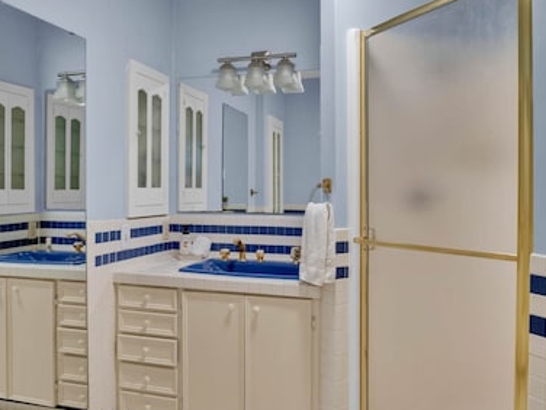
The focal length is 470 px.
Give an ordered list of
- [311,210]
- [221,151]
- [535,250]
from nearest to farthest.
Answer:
[535,250], [311,210], [221,151]

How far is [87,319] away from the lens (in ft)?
7.83

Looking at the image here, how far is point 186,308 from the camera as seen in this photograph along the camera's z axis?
2469 millimetres

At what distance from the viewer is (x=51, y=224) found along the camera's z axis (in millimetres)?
2193

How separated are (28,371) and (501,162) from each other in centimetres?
208

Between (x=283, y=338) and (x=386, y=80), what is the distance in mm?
1312

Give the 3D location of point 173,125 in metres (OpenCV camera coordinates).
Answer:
(-0.66, -0.53, 3.11)

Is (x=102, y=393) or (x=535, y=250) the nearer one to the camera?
(x=535, y=250)

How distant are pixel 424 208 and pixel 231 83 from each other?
5.26ft

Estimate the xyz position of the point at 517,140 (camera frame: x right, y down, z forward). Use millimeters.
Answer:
(785, -208, 1471)

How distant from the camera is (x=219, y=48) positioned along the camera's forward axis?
3.00m

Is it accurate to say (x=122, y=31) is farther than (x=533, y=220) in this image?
Yes

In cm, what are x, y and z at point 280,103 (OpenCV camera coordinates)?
(5, -63, 288)

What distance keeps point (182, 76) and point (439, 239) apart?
2069mm

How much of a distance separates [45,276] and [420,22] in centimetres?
199

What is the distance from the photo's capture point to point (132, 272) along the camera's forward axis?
2.57 metres

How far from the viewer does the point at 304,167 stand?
2.78 meters

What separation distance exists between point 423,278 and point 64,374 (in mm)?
1724

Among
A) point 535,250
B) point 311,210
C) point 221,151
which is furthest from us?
point 221,151

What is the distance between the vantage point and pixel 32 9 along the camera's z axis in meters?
2.03

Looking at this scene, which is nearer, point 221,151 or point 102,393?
point 102,393

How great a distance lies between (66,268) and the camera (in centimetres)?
227

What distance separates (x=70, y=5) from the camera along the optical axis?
2246mm
